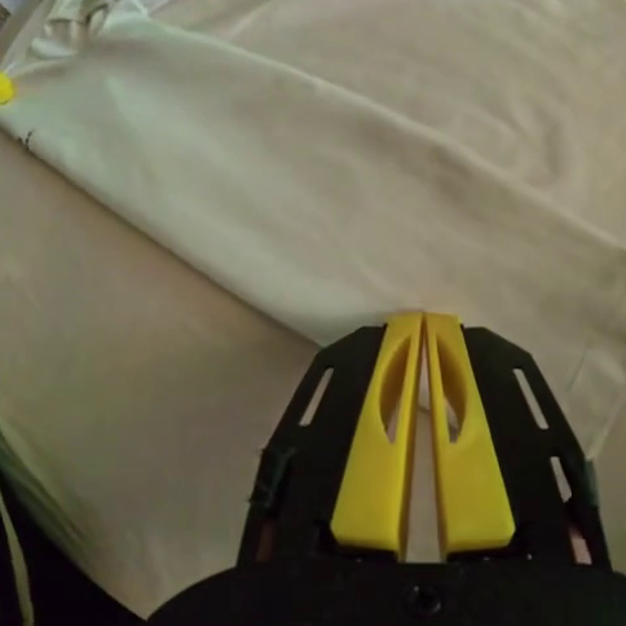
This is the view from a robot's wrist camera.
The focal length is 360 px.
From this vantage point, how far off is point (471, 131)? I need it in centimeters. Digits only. 15.6
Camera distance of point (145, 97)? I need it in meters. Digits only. 0.216
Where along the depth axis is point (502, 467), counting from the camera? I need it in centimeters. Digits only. 6.1
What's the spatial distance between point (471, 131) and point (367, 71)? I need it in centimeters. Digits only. 6.7
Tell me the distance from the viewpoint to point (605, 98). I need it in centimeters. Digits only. 13.7
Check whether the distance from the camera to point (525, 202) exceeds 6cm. Yes
